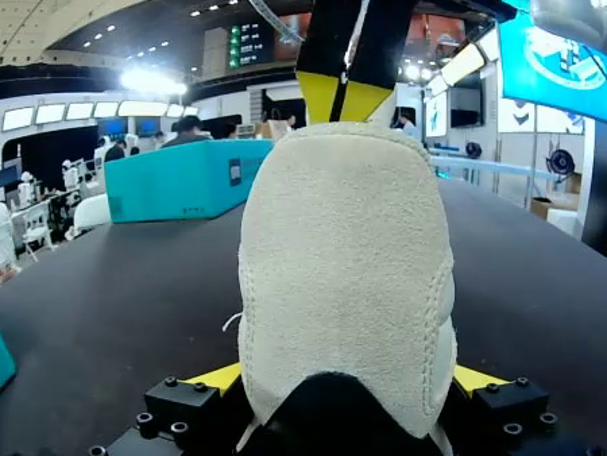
From where the picture was taken, the spot at pixel x=471, y=255 is about 11.3 inches away.
Measured from the camera, the spot at pixel x=386, y=167 is 2.8 inches away.
Measured from the camera, the spot at pixel x=501, y=251 is 11.4 inches away.
When the spot at pixel x=480, y=130 and the spot at pixel x=537, y=360 are compared by camera distance, the farther is the spot at pixel x=480, y=130.
A string stretched from the spot at pixel x=541, y=140 to the spot at pixel x=471, y=255 would measure 156.6 inches.
The real-world distance between the spot at pixel x=480, y=130 and the spot at pixel x=167, y=240 is approximately 225.4 inches.
Measured from the camera, the farther of the spot at pixel x=167, y=240 and the spot at pixel x=541, y=140 is the spot at pixel x=541, y=140.
Measured point to point, the spot at pixel x=537, y=360 and the spot at pixel x=386, y=167 are 6.5 inches apart.
